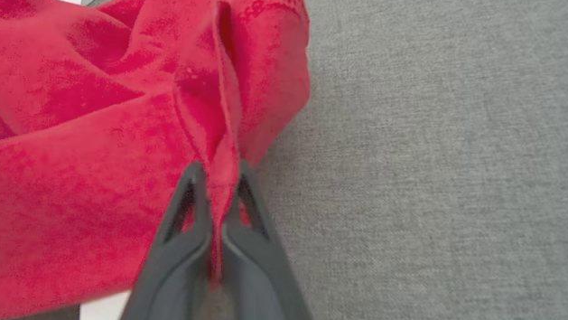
Query: How much distance separates the camera from the point at (554, 61)?
Result: It's about 0.188m away.
Query: Let me know the depth of the point at (471, 286).
Result: Maybe 0.151m.
Query: i need the depth for the point at (359, 283)
Result: It's about 0.155m away.
Query: Give the 3D distance separating the point at (359, 283) and the point at (489, 136).
Result: 0.071m or so.
Query: What distance separates the point at (467, 294) from the camera?
Result: Close to 0.150m.
Query: Find the depth of the point at (123, 229).
Result: About 0.130m.
Query: How far off is the point at (123, 229) from the point at (467, 294)?
Result: Around 0.104m, point to point.
